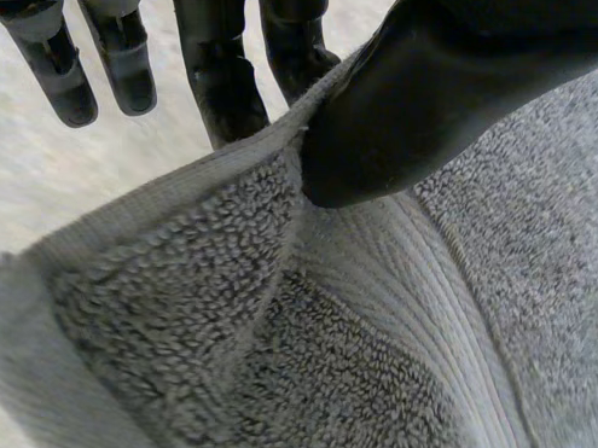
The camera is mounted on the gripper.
The range from the camera to the spot at (40, 219) is 59.3 centimetres.
The straight-line distance between the spot at (40, 219) and the spot at (29, 94) is 16.2 centimetres.
Between the spot at (254, 54) and the spot at (90, 63), the lens is nearest to the spot at (90, 63).
